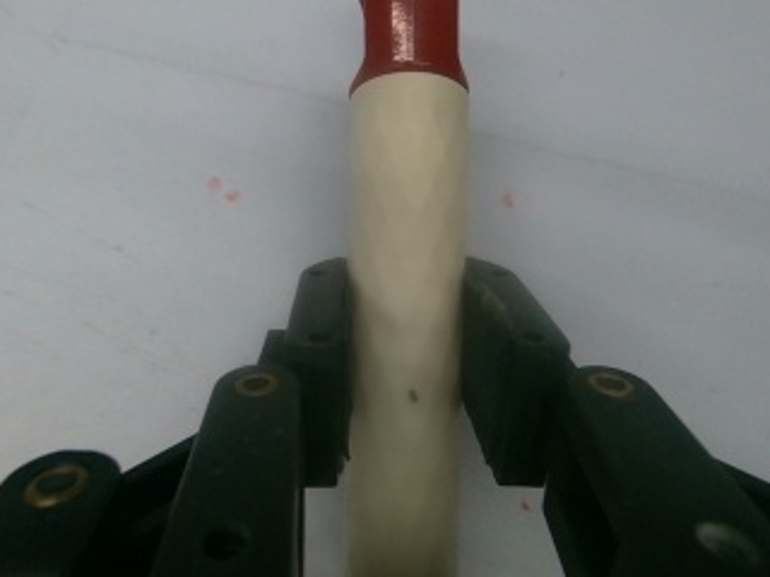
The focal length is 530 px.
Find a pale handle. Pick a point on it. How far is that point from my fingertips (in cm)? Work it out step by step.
Where the fingertips would meet: at (401, 318), depth ≈ 11.2 cm
Pale handle: at (407, 299), depth ≈ 8.8 cm
Ahead = object depth − fingertip depth = 8.8 − 11.2 = -2.4 cm
Right of the fingertips ≈ -0.1 cm
Down from the fingertips ≈ -0.5 cm
Distance = √(ahead² + right² + down²) = √((-2.4)² + (-0.1)² + (-0.5)²) = 2.5 cm
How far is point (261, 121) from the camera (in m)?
0.150
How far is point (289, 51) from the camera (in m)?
0.156
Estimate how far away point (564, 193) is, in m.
0.141
